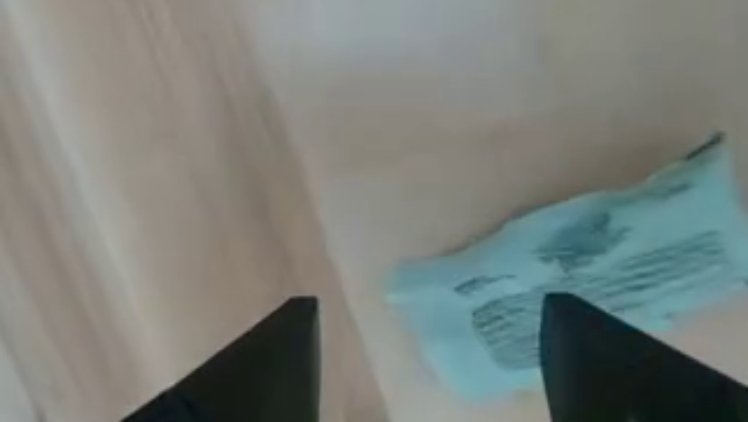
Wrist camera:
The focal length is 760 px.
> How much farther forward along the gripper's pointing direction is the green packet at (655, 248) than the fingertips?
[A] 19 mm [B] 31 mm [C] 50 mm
[A] 19 mm
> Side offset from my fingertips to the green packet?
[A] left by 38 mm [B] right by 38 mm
[B] right by 38 mm
